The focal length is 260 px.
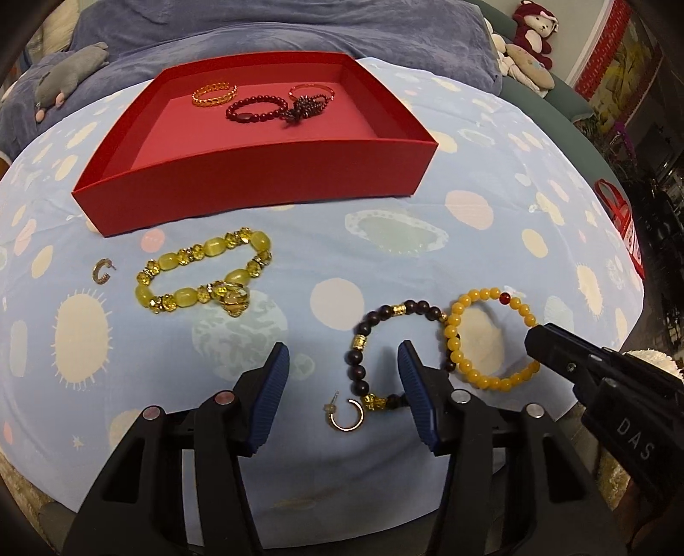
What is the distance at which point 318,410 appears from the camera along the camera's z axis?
114mm

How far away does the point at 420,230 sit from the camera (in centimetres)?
17.7

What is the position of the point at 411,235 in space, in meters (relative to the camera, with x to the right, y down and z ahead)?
(0.047, -0.029, 0.173)

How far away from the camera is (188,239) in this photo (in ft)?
0.473

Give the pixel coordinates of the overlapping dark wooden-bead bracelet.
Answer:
(385,342)

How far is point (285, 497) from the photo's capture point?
90mm

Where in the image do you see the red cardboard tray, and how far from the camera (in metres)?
[257,180], 0.141 metres

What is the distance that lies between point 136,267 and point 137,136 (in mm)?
148

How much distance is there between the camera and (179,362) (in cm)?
11.1

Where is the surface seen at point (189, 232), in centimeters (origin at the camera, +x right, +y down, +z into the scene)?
(-9.8, -2.9, 14.6)

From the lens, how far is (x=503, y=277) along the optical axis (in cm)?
17.1

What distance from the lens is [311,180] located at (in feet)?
0.502

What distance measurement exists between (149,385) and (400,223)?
0.185m

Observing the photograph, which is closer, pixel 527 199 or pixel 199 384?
pixel 199 384

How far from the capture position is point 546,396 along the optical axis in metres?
0.130

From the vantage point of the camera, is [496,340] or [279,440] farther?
[496,340]

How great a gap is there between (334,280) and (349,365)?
0.048 m

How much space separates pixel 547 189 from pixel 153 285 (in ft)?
1.420
